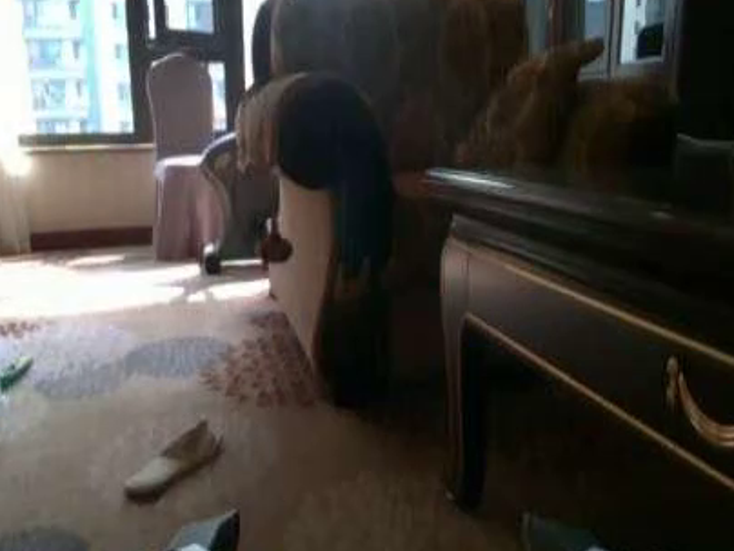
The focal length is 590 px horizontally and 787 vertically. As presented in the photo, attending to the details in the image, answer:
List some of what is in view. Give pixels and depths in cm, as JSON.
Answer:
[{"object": "dark carved wooden cabinet", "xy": [669, 362], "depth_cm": 67.9}]

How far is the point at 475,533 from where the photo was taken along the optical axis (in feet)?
3.580

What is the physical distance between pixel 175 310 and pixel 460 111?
1275mm

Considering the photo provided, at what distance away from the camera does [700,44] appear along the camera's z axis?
2724 mm

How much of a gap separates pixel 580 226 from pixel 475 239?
0.299 m

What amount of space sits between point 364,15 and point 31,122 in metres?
2.631

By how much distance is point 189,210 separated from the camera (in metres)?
3.395

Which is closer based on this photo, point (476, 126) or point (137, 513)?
point (137, 513)

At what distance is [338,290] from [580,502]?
0.699 metres

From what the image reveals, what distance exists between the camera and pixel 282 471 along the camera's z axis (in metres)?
1.294

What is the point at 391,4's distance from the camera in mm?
2114

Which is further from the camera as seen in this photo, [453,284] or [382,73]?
[382,73]

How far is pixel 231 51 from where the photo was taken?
13.272ft

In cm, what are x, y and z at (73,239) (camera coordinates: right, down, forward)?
(-186.7, -17.1, 372.0)

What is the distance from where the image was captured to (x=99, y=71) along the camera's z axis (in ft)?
12.430

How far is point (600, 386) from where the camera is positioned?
79.1 centimetres

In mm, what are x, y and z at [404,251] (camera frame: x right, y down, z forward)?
(96, -43, 1562)

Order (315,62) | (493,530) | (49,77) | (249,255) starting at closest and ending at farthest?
(493,530), (315,62), (249,255), (49,77)
